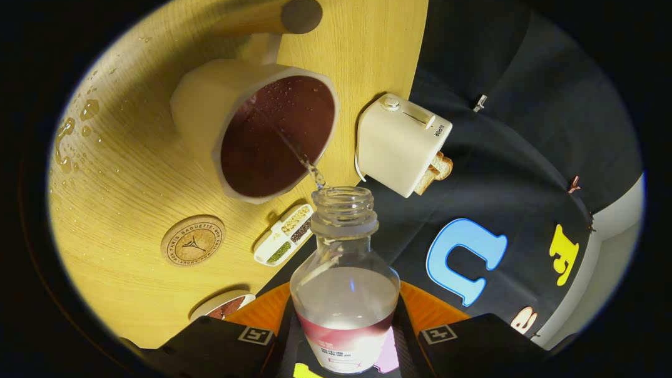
Where along the depth axis is the cream toaster at (403, 143), counting from the camera?
(A) 18 centimetres
(B) 33 centimetres
Answer: (B)
What's the z-distance of the round cork coaster at (193, 241) from the camera?
(A) 42 centimetres
(B) 29 centimetres
(C) 13 centimetres
(D) 20 centimetres
Answer: (D)
Which is closer to the camera if you compare the spot at pixel (413, 260) and the spot at pixel (188, 221)?
(A) the spot at pixel (413, 260)
(B) the spot at pixel (188, 221)
Answer: (B)
